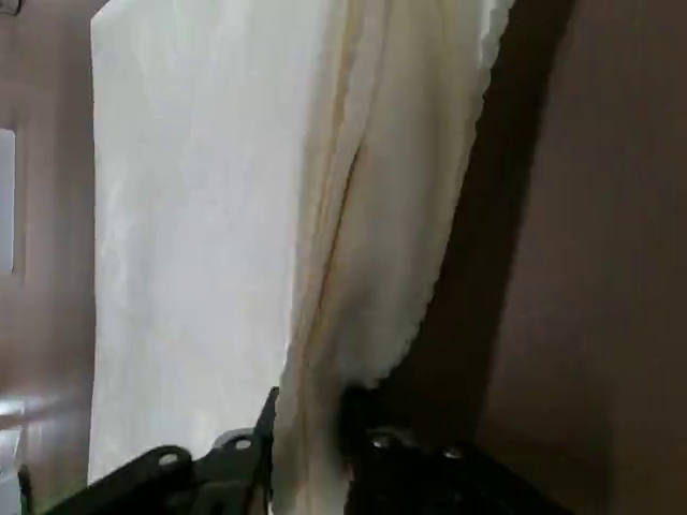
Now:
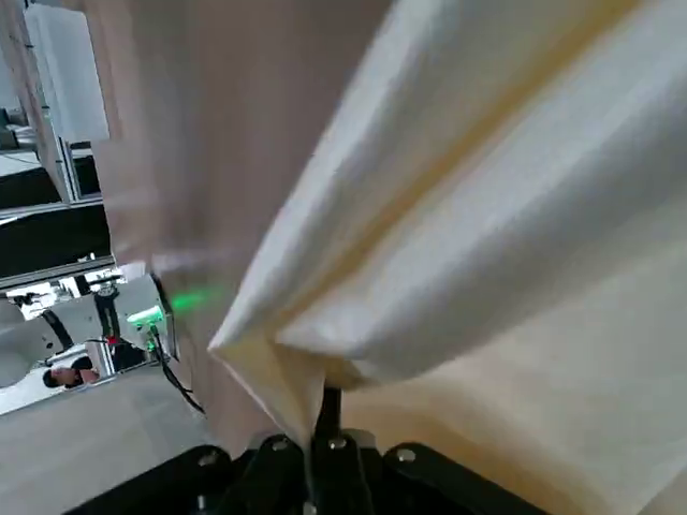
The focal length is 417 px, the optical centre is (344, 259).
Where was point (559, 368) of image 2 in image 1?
out of view
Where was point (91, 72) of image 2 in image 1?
[3, 192]
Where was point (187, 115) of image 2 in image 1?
[92, 261]
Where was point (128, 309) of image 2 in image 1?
out of view
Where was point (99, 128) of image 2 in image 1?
out of view
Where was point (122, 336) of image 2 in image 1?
out of view
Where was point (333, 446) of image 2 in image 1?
on the gripper
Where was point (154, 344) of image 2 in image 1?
out of view
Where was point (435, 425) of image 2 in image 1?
out of view
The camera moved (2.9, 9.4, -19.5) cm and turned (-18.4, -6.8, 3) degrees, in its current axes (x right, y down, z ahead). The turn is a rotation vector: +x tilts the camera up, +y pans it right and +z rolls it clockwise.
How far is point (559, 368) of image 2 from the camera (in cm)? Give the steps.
In image 1: out of view, so can't triangulate
Estimated depth ≈ 23.5 cm
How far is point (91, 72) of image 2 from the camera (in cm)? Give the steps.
In image 1: (3, 192)
Lens distortion: small
With the camera's turn undone = (3, 192) rotated by (18.4, 6.8, -3) degrees = (44, 73)
Disparity in x = 44 − 91 = -47 px
Pixels from centre = 44 − 344 = -300 px
Depth = (focal length × move right − pixels from centre × move ahead) / disparity = (417 × 2.9 − (-300) × (-19.5)) / (-47) = (1209.3 − 5850) / (-47) = -4640.7 / (-47) = 98.7 cm
